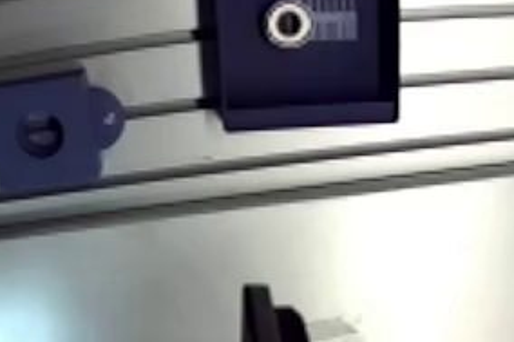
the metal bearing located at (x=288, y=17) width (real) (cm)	3.3
